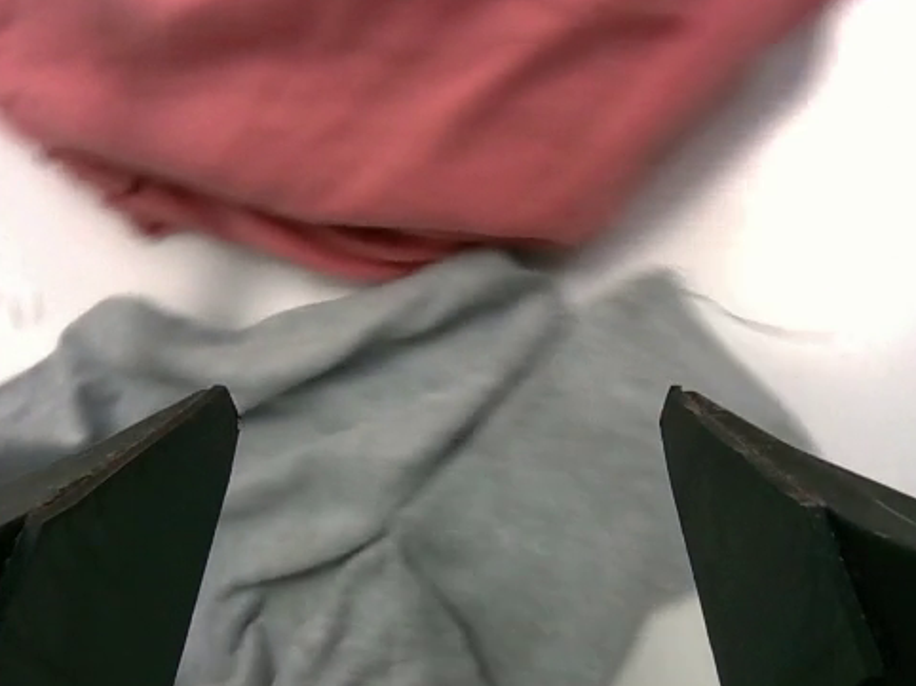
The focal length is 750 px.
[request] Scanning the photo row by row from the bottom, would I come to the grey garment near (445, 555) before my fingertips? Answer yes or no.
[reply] Yes.
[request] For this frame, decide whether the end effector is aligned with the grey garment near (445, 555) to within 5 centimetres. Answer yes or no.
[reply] No
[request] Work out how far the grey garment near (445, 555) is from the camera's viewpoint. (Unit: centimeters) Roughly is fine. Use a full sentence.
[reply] Relative to the camera, the grey garment near (445, 555) sits at a depth of 22 centimetres.
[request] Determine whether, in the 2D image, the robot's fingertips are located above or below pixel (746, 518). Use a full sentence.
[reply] In the 2D image, the robot's fingertips are above pixel (746, 518).
